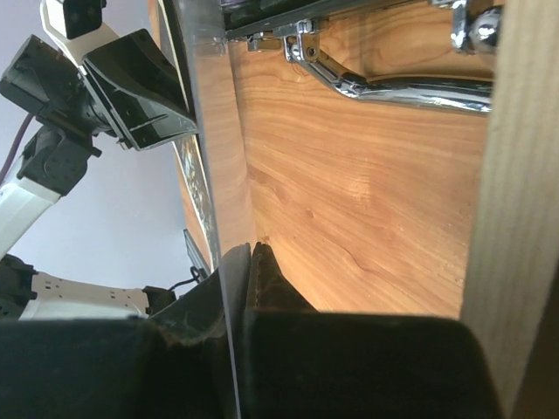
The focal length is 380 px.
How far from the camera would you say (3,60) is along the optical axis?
728 millimetres

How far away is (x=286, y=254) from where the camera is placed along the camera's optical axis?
31.7cm

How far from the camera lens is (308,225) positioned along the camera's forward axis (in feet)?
0.87

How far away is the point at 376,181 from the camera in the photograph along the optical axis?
184 mm

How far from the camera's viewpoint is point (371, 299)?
0.21 metres

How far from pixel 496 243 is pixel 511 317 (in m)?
0.01

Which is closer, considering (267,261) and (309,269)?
(267,261)

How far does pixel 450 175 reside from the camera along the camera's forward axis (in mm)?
141

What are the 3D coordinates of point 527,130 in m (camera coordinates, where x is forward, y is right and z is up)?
(0.052, 0.034, 0.011)

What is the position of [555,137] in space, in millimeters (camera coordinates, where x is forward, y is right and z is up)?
(49, 35, 9)

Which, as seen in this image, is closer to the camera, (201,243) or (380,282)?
(380,282)

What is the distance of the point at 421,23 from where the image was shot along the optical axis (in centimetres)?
13.8

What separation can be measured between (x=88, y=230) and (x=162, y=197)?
0.20 m

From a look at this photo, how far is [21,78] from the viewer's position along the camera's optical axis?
0.37m

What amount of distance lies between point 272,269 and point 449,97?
79mm

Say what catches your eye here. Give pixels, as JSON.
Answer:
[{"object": "thin clear sheet", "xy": [201, 132]}]

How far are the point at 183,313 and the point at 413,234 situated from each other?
0.393 feet

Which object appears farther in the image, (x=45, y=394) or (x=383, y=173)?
(x=383, y=173)
